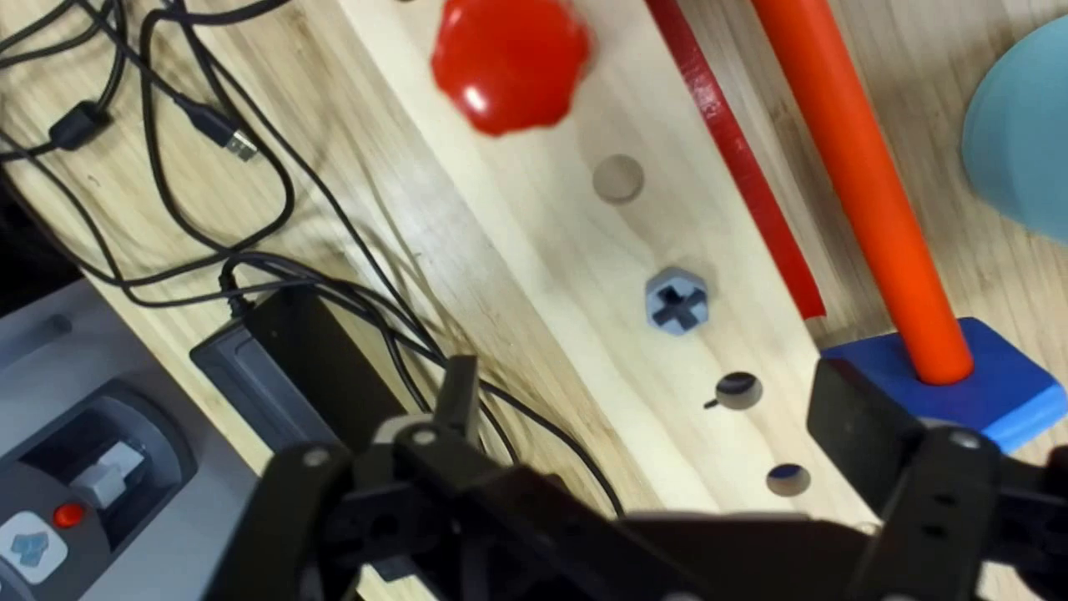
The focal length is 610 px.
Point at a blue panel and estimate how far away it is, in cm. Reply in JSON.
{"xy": [1005, 373], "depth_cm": 22.9}
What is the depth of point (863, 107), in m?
0.202
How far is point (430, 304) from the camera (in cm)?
33.5
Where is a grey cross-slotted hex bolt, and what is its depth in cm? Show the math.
Position in the image: (677, 301)
Edges: (677, 267), (677, 335)
Apparent size = 335 − 267 = 68 px
True size ≈ 2.0 cm
Distance from the camera = focal length × true size ÷ apparent size = 610 × 2.0 ÷ 68 = 17.9 cm
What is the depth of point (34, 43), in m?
0.301
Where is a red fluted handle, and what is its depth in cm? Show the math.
Position in the image: (510, 66)
Edges: (431, 68), (587, 68)
Apparent size = 587 − 431 = 156 px
True size ≈ 2.3 cm
Distance from the camera = focal length × true size ÷ apparent size = 610 × 2.3 ÷ 156 = 9.0 cm
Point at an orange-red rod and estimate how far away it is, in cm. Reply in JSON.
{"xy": [873, 186], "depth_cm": 21.0}
